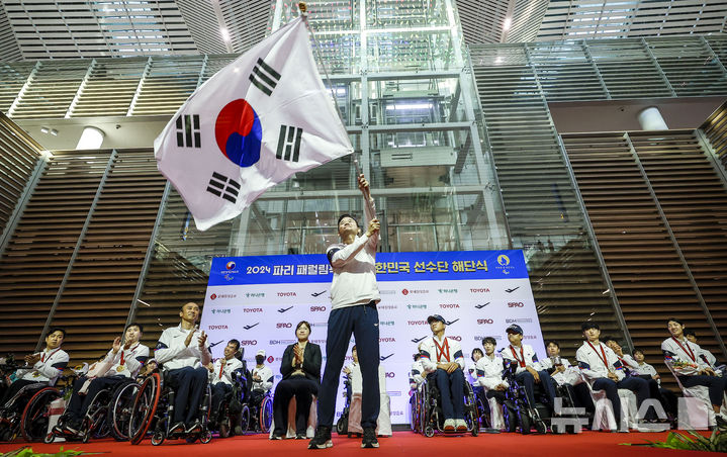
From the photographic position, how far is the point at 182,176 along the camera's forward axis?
8.18ft

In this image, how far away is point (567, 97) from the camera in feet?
26.4

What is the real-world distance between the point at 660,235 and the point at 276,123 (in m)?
6.77

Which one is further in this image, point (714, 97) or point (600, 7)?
point (600, 7)

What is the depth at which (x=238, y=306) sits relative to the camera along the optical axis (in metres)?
5.34

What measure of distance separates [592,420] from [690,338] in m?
1.80

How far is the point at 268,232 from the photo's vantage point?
6.13m

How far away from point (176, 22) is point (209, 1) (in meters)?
1.07

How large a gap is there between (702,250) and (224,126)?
7463mm

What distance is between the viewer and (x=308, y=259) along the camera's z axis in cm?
570

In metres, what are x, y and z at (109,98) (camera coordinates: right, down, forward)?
(-5.65, -2.89, 8.33)

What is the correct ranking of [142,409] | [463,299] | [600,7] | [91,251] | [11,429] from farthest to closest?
[600,7] > [91,251] > [463,299] > [11,429] > [142,409]

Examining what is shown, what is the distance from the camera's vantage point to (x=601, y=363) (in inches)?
158

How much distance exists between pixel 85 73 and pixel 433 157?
8288 millimetres

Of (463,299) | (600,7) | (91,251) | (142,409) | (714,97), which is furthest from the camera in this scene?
(600,7)

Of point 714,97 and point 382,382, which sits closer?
point 382,382

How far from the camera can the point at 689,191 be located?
22.0ft

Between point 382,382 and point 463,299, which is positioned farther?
point 463,299

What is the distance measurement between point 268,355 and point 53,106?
772 centimetres

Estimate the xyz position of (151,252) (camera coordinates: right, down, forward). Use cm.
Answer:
(-365, 41, 643)

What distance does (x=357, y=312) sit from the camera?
7.18 feet

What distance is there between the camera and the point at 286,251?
591 centimetres

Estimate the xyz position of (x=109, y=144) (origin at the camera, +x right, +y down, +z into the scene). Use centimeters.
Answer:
(-595, -198, 877)
